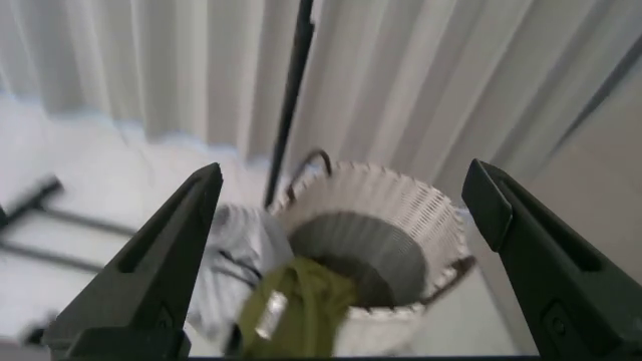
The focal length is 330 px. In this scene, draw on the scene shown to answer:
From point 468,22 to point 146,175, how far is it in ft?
4.046

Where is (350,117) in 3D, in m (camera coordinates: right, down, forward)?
(0.123, -0.249, 1.260)

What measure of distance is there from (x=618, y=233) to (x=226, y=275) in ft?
3.251

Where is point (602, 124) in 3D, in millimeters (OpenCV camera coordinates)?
(864, -175, 974)

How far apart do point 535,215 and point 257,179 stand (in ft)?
4.042

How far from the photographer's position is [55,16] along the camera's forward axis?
1.150 meters

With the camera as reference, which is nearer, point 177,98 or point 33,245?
point 33,245

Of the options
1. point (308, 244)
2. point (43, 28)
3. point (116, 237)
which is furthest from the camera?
point (43, 28)

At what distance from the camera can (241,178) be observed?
51.68 inches

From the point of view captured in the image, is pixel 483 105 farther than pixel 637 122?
Yes

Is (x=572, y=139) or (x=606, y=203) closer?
(x=606, y=203)

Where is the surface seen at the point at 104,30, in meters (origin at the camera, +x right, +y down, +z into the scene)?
(-0.769, -0.544, 1.148)

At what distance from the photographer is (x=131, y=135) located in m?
1.348

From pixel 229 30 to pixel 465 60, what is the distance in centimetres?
82.5

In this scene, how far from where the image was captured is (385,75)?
3.845 ft

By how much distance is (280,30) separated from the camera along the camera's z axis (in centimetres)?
109.5

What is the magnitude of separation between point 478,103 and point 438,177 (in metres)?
0.344

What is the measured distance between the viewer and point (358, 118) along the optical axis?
4.145 feet

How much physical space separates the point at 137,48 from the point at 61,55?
0.345 meters

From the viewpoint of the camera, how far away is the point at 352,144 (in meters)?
1.337

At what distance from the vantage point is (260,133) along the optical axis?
1.320m

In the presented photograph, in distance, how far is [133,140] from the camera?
1.331 metres

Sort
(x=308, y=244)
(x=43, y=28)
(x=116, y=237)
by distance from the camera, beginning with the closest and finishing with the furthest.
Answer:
(x=308, y=244)
(x=116, y=237)
(x=43, y=28)
